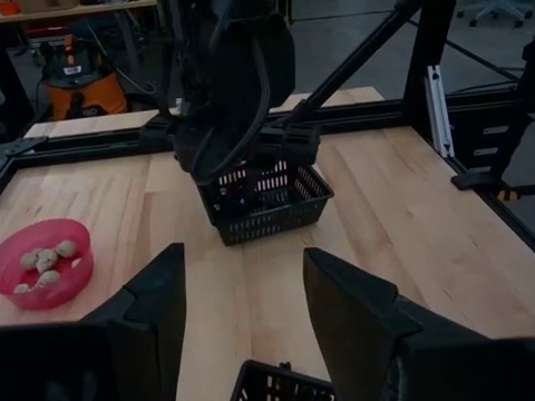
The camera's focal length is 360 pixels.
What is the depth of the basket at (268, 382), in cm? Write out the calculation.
Actual size ≈ 6.8 cm
Edges: (237, 380), (321, 380)
Size in the image = 321 - 237 = 84 px
Depth = focal length * actual size / size in the image = 360 * 6.8 / 84 = 29.1 cm
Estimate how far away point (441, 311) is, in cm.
36.5
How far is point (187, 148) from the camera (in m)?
0.317
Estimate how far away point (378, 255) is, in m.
0.429
